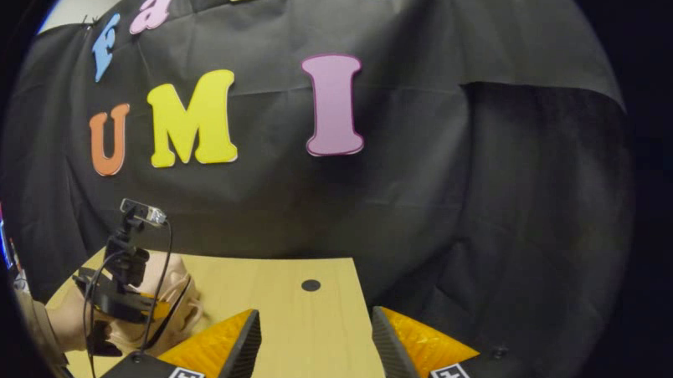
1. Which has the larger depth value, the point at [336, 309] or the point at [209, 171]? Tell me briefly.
The point at [209, 171], by depth.
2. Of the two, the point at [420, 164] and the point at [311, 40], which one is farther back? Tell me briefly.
Looks like the point at [420, 164].
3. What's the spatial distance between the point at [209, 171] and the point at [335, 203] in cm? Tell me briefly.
Roughly 40.3 cm.
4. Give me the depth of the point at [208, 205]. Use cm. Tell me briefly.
Around 79.9 cm.
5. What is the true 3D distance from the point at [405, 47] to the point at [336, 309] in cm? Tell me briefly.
Estimated: 88.0 cm.
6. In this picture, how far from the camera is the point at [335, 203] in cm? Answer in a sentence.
It's 83.3 cm away.
